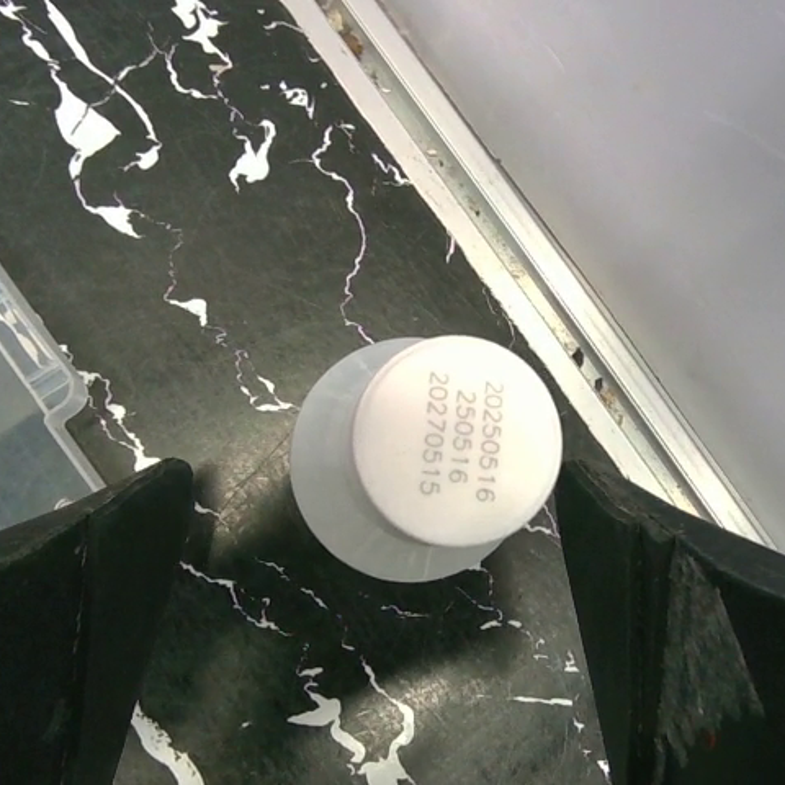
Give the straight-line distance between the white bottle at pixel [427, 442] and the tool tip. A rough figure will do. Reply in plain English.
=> The gap between the jaw tips and the white bottle at pixel [427, 442] is about 7 cm.
